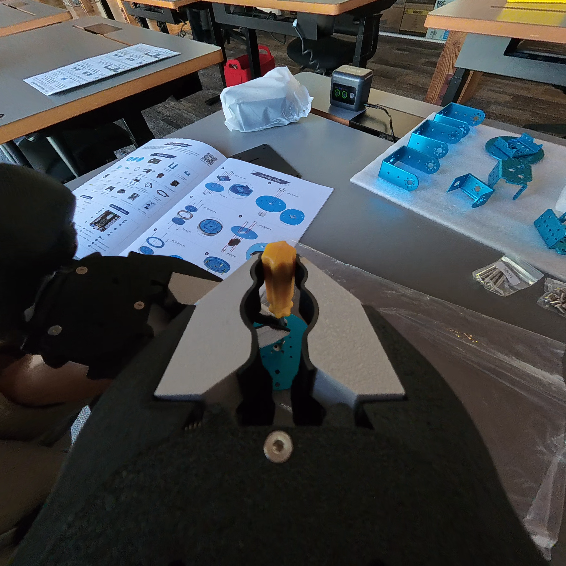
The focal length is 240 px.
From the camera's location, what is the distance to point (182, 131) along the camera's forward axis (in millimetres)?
517

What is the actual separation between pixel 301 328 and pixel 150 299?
0.477 ft

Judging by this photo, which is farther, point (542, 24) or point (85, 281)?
point (542, 24)

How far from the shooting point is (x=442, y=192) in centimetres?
34.6

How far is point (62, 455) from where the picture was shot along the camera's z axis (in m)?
0.203

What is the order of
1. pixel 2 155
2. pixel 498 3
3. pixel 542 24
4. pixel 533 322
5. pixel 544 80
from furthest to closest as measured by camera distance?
1. pixel 2 155
2. pixel 498 3
3. pixel 544 80
4. pixel 542 24
5. pixel 533 322

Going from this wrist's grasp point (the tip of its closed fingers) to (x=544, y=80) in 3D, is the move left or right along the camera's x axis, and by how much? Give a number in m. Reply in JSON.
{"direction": "right", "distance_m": 0.862}

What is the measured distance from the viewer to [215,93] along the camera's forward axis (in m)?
2.530

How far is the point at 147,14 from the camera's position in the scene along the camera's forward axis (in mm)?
2105

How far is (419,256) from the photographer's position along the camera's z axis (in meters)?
0.292

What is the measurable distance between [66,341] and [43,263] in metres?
0.071

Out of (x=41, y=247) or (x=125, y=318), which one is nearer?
(x=41, y=247)

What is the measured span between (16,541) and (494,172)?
0.616m

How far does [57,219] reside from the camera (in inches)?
3.46

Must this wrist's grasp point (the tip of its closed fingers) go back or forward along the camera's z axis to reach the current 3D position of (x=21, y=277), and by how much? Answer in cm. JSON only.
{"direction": "back", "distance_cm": 6.8}

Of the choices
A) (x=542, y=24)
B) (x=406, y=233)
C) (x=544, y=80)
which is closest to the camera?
(x=406, y=233)

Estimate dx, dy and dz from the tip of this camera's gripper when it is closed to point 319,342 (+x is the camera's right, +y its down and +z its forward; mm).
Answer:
(13, 35, -74)

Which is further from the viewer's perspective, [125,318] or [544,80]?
[544,80]

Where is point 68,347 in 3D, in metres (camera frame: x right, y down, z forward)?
(-0.120, 0.036, 0.133)

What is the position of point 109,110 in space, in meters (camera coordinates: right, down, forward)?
(-0.532, -0.530, 0.729)

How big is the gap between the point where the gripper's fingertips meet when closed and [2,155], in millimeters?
3669

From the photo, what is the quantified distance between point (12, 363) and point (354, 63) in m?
1.952

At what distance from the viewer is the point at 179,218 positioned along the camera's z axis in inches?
14.10

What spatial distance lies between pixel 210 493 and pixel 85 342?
0.451ft

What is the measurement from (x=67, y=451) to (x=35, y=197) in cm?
24.9

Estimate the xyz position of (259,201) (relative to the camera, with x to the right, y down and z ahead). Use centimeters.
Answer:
(-3.7, -12.7, 37.0)

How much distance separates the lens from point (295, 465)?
0.154 feet
